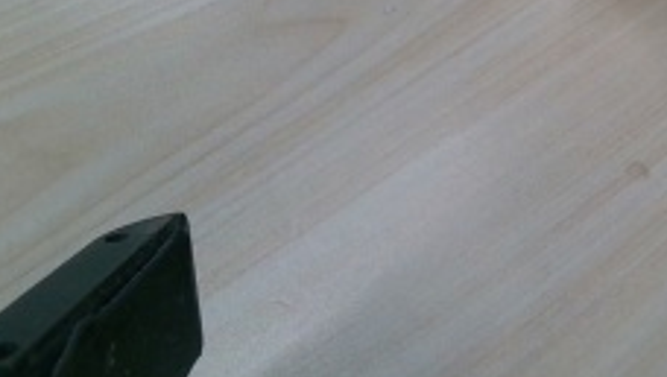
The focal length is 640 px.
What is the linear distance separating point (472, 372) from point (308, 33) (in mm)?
103

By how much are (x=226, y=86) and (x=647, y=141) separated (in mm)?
117

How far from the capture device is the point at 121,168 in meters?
0.165

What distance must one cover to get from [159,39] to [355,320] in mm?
95

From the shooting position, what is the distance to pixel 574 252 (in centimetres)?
15.5

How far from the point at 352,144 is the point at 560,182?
56mm

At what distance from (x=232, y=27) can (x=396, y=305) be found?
0.091m

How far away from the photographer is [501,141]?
0.169 meters

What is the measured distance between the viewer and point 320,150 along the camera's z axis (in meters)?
0.167

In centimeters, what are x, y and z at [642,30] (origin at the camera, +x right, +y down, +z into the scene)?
(9.5, -4.9, 18.5)

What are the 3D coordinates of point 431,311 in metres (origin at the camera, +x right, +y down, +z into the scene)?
(0.024, 0.029, 0.149)

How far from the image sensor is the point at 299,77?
177mm

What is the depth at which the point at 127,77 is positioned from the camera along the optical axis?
0.177 m

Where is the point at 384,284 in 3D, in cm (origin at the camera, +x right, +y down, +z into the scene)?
(1.3, 2.3, 15.2)

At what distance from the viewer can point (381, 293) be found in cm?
15.1

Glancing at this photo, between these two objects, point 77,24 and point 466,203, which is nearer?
point 466,203

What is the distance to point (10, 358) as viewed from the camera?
63 millimetres

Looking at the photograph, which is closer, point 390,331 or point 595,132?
point 390,331

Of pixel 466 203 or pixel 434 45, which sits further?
pixel 434 45

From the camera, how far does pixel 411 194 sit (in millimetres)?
162
